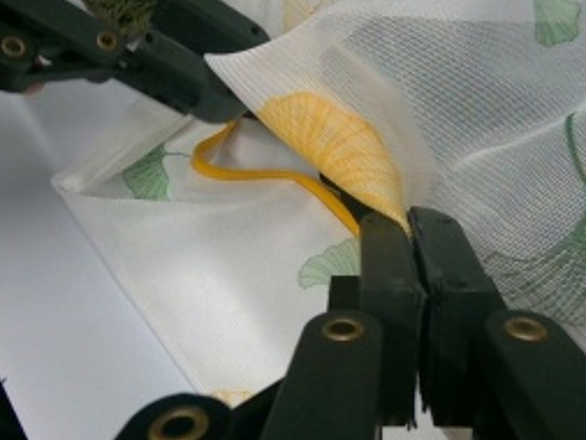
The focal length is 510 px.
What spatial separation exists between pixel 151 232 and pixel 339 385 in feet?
0.63

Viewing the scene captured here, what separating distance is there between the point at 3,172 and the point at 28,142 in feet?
0.07

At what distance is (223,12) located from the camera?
0.20 meters

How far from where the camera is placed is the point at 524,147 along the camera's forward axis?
19.1 cm

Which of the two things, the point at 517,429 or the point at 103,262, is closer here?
the point at 517,429

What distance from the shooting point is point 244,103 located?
0.598 ft

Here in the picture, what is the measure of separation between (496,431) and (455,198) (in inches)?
5.24

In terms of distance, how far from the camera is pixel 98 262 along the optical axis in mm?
245

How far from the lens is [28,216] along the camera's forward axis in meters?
0.27

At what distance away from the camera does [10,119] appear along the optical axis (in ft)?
0.97

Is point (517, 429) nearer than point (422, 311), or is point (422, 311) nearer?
point (517, 429)

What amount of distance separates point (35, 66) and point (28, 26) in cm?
1.1

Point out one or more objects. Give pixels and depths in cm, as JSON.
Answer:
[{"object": "yellow drawstring", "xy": [253, 174], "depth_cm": 23.4}]

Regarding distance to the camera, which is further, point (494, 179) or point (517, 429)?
point (494, 179)

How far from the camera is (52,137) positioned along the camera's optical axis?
0.28 metres

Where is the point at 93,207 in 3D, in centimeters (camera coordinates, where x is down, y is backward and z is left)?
(-0.6, -25.6, 9.4)

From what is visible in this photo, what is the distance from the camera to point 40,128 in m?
0.29

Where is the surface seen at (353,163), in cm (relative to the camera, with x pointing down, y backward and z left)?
(-1.8, -15.5, -1.9)
